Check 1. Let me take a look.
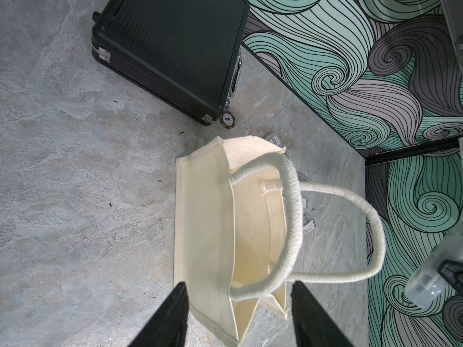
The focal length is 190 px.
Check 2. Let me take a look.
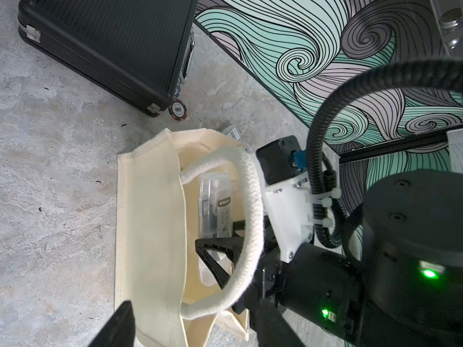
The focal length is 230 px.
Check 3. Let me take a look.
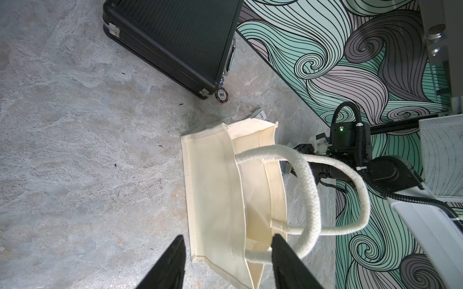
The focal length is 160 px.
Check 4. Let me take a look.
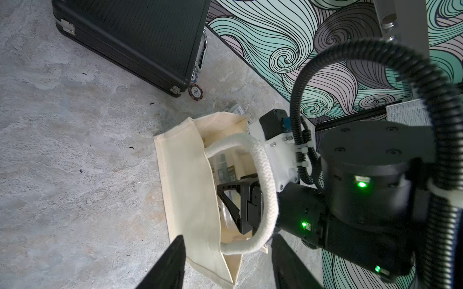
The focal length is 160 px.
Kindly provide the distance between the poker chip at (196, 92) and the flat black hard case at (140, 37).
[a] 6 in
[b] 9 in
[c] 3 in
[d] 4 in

[a] 6 in

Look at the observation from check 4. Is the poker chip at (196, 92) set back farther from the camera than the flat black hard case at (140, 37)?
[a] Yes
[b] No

[a] Yes

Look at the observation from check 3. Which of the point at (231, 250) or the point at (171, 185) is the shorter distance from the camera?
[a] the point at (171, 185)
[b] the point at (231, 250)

[b] the point at (231, 250)

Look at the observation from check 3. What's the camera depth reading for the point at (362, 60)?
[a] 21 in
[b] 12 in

[a] 21 in

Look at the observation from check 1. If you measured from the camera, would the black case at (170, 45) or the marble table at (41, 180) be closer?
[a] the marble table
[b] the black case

[a] the marble table

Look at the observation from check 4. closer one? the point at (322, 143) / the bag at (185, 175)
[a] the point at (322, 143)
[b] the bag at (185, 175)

[a] the point at (322, 143)

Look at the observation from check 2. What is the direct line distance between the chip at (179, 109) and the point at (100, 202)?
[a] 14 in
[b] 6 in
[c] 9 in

[c] 9 in

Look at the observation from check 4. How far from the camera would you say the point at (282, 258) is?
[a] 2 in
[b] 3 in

[b] 3 in

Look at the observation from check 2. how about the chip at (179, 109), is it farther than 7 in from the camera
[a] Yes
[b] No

[a] Yes

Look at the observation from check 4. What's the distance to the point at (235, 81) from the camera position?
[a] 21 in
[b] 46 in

[a] 21 in

